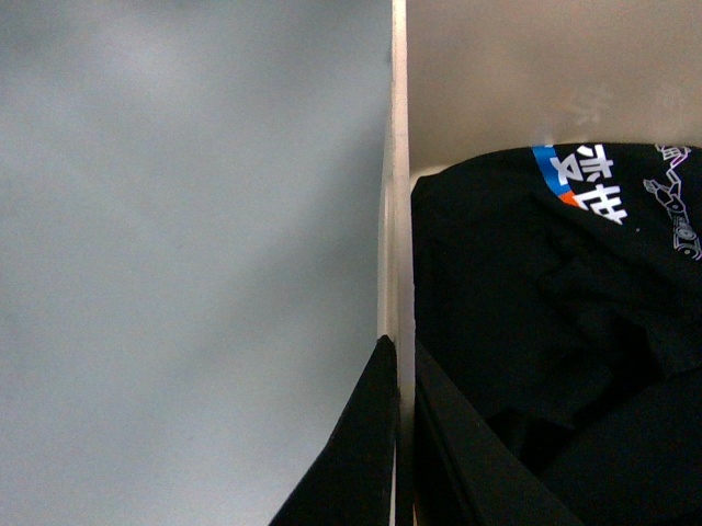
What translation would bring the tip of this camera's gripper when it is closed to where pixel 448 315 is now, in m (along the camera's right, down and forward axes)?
(0.051, 0.010, 0.175)

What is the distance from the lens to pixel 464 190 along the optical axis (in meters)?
0.295

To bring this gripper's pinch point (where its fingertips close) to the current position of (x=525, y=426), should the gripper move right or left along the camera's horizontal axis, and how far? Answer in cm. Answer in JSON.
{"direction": "right", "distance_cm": 9.1}

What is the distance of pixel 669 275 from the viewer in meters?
0.264

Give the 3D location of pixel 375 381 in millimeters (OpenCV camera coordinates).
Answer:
(5, 20, 79)

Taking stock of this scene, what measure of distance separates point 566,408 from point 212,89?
0.395 meters

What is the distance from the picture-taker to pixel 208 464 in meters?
0.342

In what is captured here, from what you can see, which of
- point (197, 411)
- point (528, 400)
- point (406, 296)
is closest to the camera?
point (406, 296)

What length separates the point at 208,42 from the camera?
16.76 inches

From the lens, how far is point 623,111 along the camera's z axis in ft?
0.852

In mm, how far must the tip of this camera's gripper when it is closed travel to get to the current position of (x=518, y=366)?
187

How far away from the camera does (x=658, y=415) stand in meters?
0.244

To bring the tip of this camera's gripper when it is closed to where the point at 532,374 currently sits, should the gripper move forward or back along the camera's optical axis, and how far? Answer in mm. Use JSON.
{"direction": "forward", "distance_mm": 157}

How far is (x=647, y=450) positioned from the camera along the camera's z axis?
0.787ft

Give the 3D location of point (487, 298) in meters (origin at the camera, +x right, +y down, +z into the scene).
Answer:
(0.087, 0.019, 0.278)

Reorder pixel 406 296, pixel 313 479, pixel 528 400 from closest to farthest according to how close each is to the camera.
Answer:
pixel 313 479
pixel 406 296
pixel 528 400

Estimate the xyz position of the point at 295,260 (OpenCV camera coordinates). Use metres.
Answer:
(-0.047, -0.008, 0.374)

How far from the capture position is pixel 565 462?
0.241m

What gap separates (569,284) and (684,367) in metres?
0.076

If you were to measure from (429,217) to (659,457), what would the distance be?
19.0cm

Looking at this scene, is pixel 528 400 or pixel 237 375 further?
pixel 237 375

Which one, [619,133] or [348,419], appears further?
[619,133]

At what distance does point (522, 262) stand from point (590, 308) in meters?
0.048

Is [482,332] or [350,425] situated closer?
[350,425]

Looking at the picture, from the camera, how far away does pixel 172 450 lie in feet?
1.135

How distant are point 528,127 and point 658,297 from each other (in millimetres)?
132

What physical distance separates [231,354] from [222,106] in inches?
9.04
